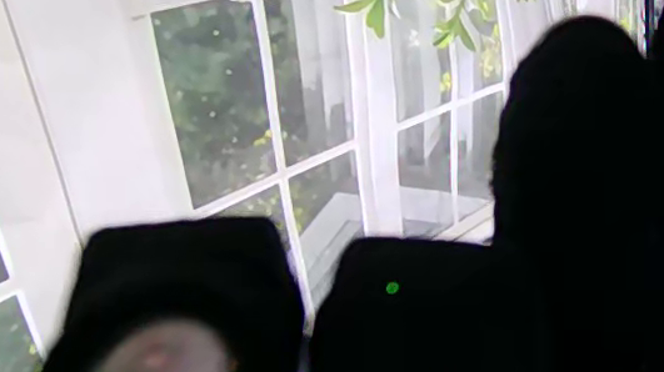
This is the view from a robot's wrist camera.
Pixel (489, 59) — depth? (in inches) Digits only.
34.2
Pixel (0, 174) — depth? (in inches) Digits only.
19.4
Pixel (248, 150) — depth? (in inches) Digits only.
24.4
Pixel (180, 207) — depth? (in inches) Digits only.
23.3
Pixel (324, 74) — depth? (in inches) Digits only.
26.0
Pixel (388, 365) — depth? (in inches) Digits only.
2.9
